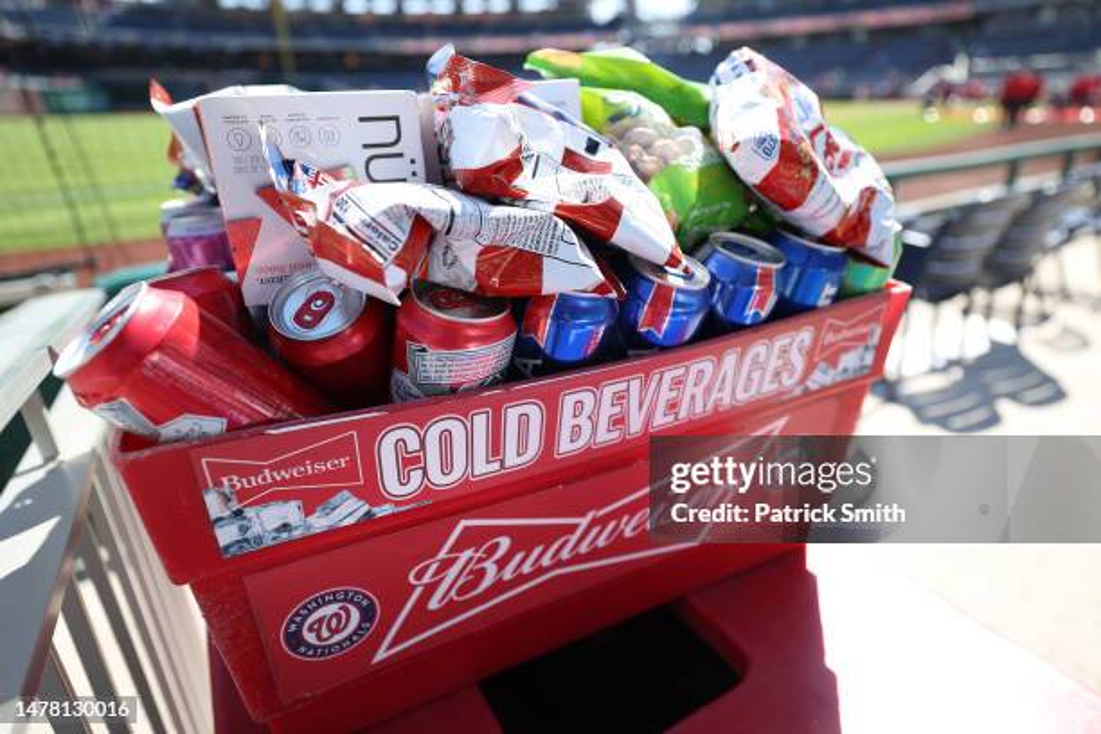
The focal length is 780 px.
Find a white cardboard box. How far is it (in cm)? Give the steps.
Location: (324, 144)
Endpoints: (220, 198), (572, 80)
Apparent size = sqrt((572 - 220)^2 + (198 - 80)^2) = 371 px
Physical size: about 23.6 cm
Distance = focal length * physical size / apparent size = 780 * 23.6 / 371 = 49.6 cm
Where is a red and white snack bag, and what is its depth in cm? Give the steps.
Location: (427, 236)
Endpoints: (279, 196), (614, 290)
Apparent size = sqrt((614 - 279)^2 + (290 - 196)^2) = 348 px
Physical size: about 19.5 cm
Distance = focal length * physical size / apparent size = 780 * 19.5 / 348 = 43.7 cm
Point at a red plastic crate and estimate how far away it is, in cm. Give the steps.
Location: (486, 517)
Endpoints: (205, 614), (880, 366)
Apparent size = sqrt((880 - 205)^2 + (614 - 366)^2) = 719 px
Physical size: about 45.9 cm
Distance = focal length * physical size / apparent size = 780 * 45.9 / 719 = 49.8 cm
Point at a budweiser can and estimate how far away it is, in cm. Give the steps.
Location: (177, 369)
Endpoints: (69, 344), (324, 405)
Apparent size = sqrt((324 - 69)^2 + (405 - 344)^2) = 262 px
Physical size: about 13.7 cm
Distance = focal length * physical size / apparent size = 780 * 13.7 / 262 = 40.8 cm
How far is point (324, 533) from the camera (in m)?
0.442
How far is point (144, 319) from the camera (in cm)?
39.9
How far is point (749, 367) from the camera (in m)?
0.545
